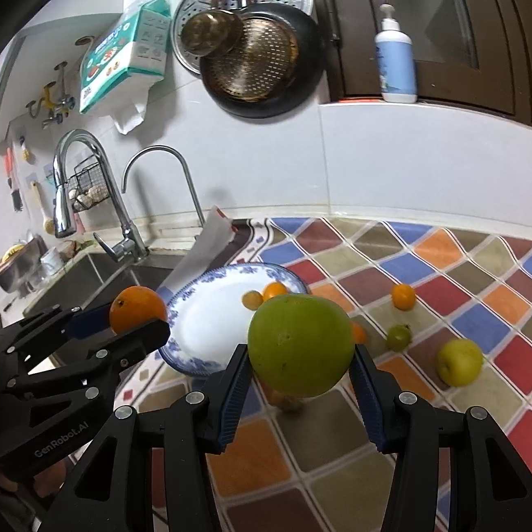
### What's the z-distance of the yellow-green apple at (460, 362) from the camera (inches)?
7.4

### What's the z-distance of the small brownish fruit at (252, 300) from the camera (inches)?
12.8

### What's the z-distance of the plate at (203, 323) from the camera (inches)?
12.8

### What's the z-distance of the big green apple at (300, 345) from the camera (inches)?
3.9

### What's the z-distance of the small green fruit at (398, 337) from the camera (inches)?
9.8

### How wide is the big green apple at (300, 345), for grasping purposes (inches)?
1.9

